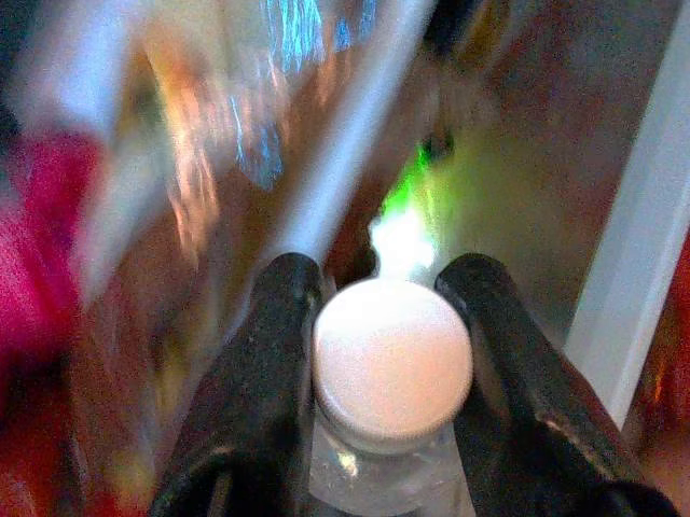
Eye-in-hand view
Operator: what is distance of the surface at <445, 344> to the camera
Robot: 7.5 cm
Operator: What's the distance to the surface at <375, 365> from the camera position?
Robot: 7.2 cm
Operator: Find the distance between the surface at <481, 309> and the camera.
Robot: 7.8 cm
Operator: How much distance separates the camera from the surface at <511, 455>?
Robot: 6.3 cm
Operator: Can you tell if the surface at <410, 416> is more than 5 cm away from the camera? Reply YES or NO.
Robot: YES
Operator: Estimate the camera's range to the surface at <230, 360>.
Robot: 6.6 cm
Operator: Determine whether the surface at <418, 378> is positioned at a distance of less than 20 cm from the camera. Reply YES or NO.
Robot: YES
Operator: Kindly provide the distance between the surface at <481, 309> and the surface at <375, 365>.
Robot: 2.2 cm
